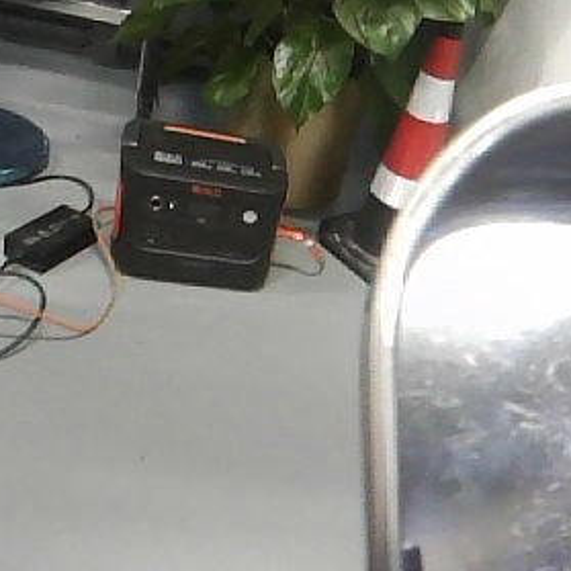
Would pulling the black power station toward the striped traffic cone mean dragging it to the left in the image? No
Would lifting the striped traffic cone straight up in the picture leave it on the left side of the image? No
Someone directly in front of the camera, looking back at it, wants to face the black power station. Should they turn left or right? Right
